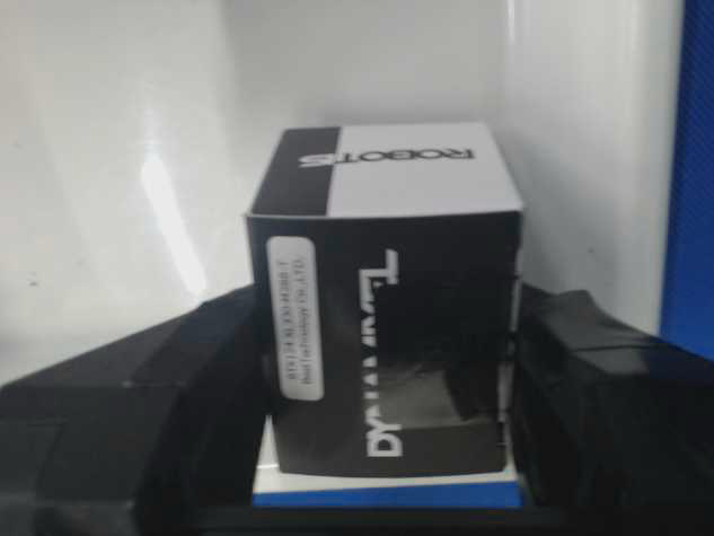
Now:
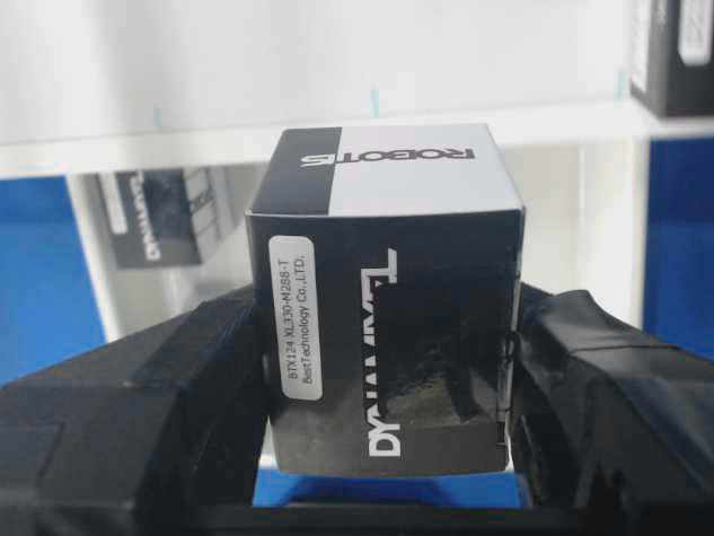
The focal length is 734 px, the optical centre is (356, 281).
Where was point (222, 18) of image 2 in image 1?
out of view
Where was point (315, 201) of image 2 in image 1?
moved
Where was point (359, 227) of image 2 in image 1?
moved
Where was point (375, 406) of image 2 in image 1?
moved
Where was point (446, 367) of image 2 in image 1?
moved
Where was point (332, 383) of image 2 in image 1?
moved
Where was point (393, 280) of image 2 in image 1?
moved
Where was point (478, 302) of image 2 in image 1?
moved
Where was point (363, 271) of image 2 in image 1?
moved
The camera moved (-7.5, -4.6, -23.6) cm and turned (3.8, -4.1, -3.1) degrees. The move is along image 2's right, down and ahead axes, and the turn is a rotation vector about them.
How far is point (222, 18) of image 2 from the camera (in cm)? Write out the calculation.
Same point in image 1: out of view, so can't triangulate
Depth by eye ≈ 29.7 cm
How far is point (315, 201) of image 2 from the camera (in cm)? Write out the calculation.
Same point in image 1: it moved, so can't triangulate
Depth by eye ≈ 12.4 cm
